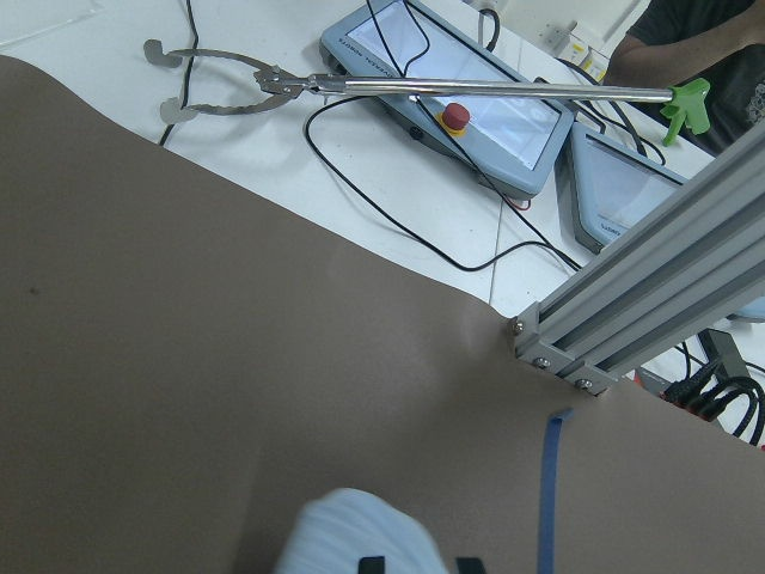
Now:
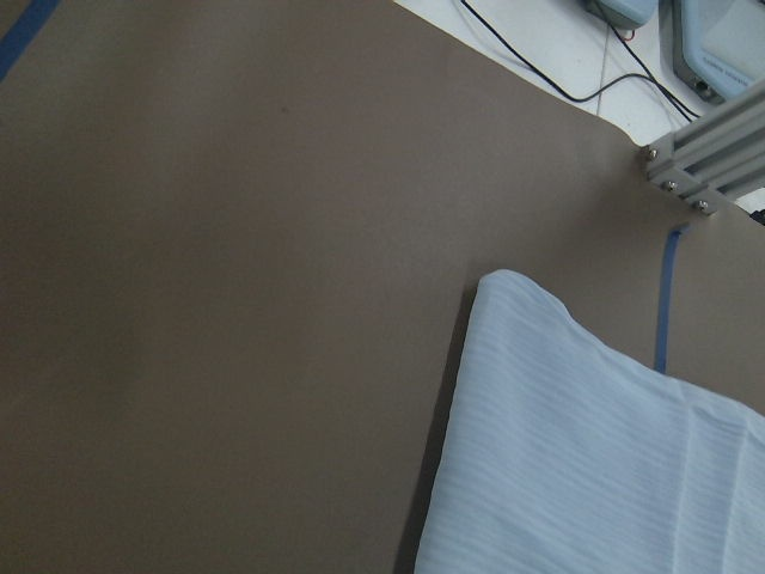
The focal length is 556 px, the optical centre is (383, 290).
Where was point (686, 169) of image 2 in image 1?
[555, 344]
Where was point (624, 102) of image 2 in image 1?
[522, 268]
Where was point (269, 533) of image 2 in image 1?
out of view
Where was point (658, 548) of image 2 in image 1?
out of view
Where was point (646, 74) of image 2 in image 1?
[543, 241]
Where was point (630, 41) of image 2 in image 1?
[526, 210]
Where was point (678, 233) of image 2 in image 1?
[559, 420]
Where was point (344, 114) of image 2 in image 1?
[118, 294]
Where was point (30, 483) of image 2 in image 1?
out of view
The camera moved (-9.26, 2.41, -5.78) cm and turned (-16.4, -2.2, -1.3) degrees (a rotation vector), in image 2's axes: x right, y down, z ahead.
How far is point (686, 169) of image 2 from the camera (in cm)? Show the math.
Same point in image 1: (555, 344)
Lens distortion: small
With the camera's turn undone = (555, 344) rotated by (16.4, 2.2, 1.3) degrees = (582, 187)
Parallax in x = 582 - 686 = -104 px
Pixels from centre = 582 - 383 = 199 px
Depth = (focal length * move right - pixels from centre * move ahead) / parallax = (556 * (-9.26) - 199 * (-5.78)) / (-104) = (-5148.56 - (-1150.22)) / (-104) = -3998.34 / (-104) = 38.4 cm
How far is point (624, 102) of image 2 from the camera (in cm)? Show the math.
Same point in image 1: (522, 268)
Lens distortion: small
With the camera's turn undone = (522, 268) rotated by (16.4, 2.2, 1.3) degrees = (556, 105)
Parallax in x = 556 - 624 = -68 px
Pixels from centre = 556 - 383 = 173 px
Depth = (focal length * move right - pixels from centre * move ahead) / parallax = (556 * (-9.26) - 173 * (-5.78)) / (-68) = (-5148.56 - (-999.94)) / (-68) = -4148.62 / (-68) = 61.0 cm
